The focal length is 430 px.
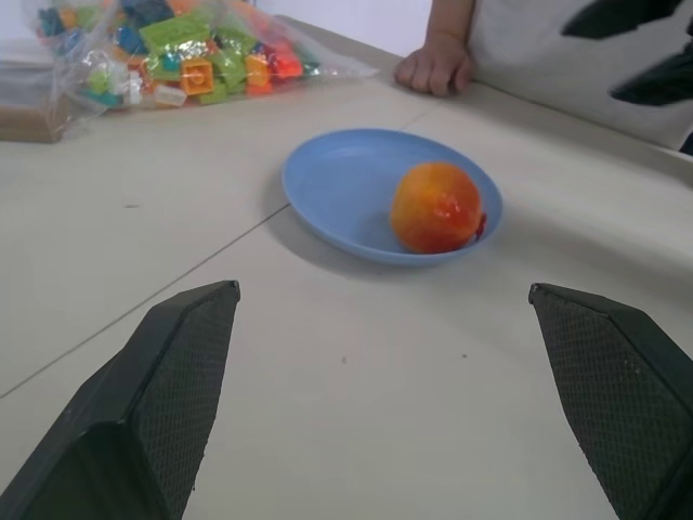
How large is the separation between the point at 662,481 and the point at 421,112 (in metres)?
0.56

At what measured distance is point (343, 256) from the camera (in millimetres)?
337

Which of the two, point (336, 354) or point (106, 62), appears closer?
point (336, 354)

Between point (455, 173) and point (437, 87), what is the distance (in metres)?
0.33

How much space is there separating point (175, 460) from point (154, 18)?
561 mm

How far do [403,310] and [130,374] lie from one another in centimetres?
24.9

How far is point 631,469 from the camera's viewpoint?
0.07 metres

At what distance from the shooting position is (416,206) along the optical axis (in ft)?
1.05

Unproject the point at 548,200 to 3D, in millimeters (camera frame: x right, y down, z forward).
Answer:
(204, -63, 435)

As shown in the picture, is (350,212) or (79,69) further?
(79,69)

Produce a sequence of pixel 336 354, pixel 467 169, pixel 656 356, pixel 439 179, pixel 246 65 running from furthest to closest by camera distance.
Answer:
pixel 246 65, pixel 467 169, pixel 439 179, pixel 336 354, pixel 656 356

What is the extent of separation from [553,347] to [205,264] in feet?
0.87

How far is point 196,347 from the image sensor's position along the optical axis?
7.7 centimetres

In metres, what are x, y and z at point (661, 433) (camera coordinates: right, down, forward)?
(0.046, 0.025, 0.062)

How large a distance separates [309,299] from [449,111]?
40.9cm

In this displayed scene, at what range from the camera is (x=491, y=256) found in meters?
0.36

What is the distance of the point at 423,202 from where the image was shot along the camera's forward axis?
0.32m

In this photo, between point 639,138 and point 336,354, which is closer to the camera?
point 336,354

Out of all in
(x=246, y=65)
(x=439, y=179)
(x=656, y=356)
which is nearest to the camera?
(x=656, y=356)

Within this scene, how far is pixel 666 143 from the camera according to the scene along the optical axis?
58.1 cm

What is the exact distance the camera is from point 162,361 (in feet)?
0.21

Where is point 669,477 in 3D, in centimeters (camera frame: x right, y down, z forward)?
(4.6, 3.1, 6.1)

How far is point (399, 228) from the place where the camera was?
339 millimetres
